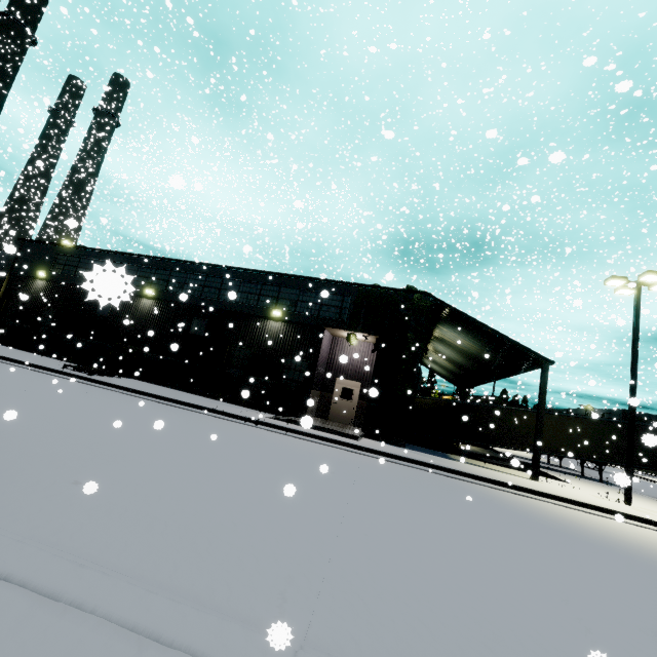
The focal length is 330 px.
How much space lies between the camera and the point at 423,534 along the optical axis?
19.3ft

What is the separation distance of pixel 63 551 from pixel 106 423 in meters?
6.64

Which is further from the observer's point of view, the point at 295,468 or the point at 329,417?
the point at 329,417

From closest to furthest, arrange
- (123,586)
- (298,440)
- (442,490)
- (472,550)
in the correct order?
(123,586), (472,550), (442,490), (298,440)

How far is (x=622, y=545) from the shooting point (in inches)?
320

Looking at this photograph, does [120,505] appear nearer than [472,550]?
Yes

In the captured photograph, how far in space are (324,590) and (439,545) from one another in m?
2.86

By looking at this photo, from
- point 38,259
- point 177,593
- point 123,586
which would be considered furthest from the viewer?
point 38,259

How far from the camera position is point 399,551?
4.96 metres

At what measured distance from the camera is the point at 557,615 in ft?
13.6

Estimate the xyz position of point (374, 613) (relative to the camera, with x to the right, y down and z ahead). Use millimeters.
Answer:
(468, 2920, 3367)

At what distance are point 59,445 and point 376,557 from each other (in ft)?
20.2

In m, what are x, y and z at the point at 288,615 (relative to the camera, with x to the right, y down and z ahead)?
(-0.37, 2.67, 3.06)

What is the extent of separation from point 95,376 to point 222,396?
21.0 feet

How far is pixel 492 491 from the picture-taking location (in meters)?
11.4

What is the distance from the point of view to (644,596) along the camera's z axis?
5316 mm

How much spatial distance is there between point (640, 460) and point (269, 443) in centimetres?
2370

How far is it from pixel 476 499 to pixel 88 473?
31.5 ft

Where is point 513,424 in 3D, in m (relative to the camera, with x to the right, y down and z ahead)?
(12.58, 6.51, 22.30)

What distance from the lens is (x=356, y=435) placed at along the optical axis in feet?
47.8

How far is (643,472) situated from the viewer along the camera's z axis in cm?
5616

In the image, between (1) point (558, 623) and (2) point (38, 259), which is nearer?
(1) point (558, 623)

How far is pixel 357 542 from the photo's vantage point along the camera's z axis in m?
4.93
